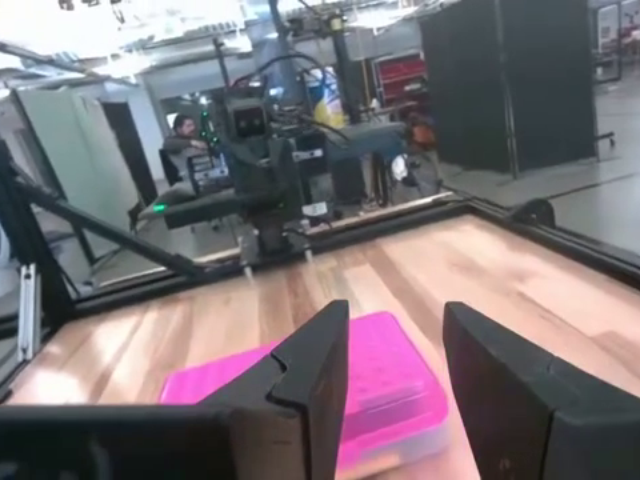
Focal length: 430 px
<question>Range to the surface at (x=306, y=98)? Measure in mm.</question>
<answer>Somewhere near 1454 mm.</answer>
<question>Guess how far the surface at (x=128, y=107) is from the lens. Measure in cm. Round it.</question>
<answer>Around 490 cm.</answer>
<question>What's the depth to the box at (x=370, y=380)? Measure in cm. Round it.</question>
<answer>Roughly 31 cm.</answer>
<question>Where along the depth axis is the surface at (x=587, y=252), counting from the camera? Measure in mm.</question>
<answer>Estimated at 500 mm.</answer>
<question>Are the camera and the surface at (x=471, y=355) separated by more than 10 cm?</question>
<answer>no</answer>
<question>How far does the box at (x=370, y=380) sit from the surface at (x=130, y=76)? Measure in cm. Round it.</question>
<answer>Looks like 517 cm.</answer>
